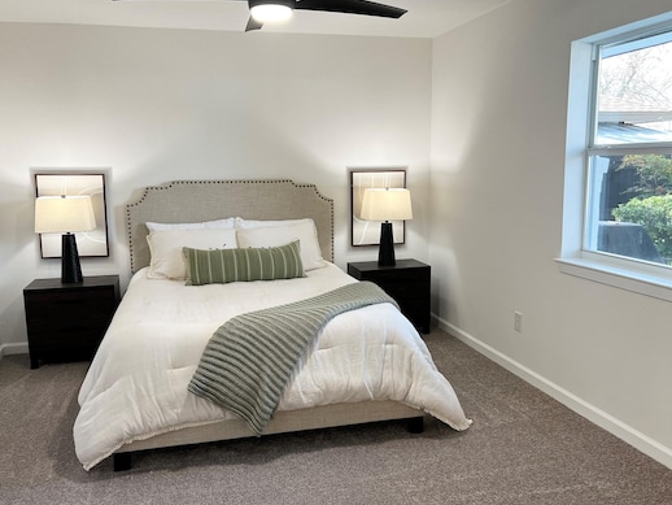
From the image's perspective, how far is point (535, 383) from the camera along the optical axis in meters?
3.75

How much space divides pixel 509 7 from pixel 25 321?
415 centimetres

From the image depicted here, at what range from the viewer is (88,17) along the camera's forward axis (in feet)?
13.7

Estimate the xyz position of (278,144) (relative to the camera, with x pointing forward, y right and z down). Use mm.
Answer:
(4859, -475, -883)

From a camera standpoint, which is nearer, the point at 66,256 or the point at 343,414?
the point at 343,414

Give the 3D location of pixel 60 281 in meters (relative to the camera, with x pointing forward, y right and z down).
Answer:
(4.36, -2.05, 0.21)

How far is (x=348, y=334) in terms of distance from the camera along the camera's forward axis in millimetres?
2951

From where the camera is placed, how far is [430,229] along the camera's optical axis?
5.30m

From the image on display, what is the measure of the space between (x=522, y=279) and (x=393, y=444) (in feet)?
5.07

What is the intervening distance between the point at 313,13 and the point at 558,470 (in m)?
3.24

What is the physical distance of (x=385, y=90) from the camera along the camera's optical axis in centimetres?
502

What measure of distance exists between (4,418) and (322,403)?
1890 millimetres

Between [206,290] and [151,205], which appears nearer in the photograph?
[206,290]

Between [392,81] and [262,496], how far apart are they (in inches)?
143

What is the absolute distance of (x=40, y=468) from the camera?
2.78m

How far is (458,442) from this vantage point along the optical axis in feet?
9.89

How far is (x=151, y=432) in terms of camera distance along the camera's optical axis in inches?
107

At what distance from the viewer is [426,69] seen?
200 inches

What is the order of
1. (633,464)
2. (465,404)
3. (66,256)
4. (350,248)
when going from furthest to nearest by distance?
(350,248) → (66,256) → (465,404) → (633,464)

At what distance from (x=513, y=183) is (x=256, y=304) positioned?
1.90m

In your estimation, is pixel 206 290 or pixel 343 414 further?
pixel 206 290

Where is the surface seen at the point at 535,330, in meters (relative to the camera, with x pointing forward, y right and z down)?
(3.78, 1.28, 0.50)

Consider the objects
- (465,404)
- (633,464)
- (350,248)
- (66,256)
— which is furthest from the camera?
(350,248)
